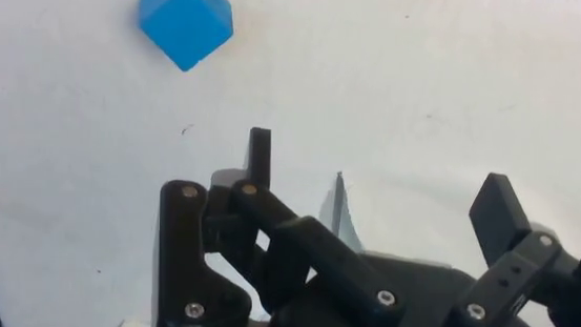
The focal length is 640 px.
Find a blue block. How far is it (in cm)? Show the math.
Pixel: (187, 25)
Endpoints: (145, 33), (232, 33)
Apparent span = 232 - 145 = 87 px
Real span ≈ 6.3 cm
Depth = focal length * real span / apparent span = 640 * 6.3 / 87 = 46.3 cm
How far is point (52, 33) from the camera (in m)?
0.514
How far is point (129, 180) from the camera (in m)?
0.623
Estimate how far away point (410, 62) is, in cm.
56.0
